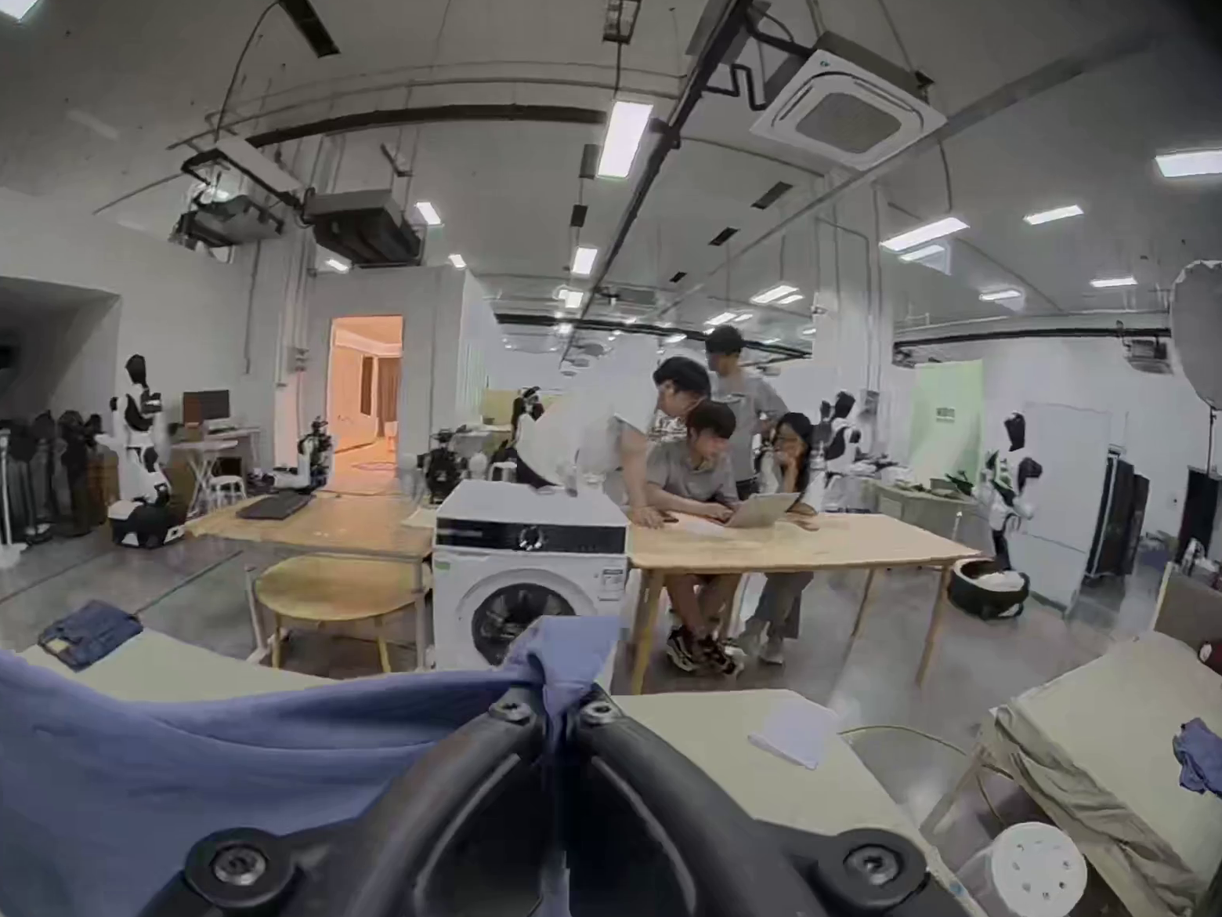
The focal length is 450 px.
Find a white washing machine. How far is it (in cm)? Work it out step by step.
Location: (520, 554)
Edges: (433, 573), (625, 577)
Apparent size = √((625 - 433)² + (577 - 573)²) = 192 px
Real size ≈ 57.9 cm
Distance = focal length · real size / apparent size = 450 · 57.9 / 192 = 135.7 cm
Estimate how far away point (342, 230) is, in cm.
431.4
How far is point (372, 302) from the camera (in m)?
5.625
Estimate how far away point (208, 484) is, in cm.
361.3
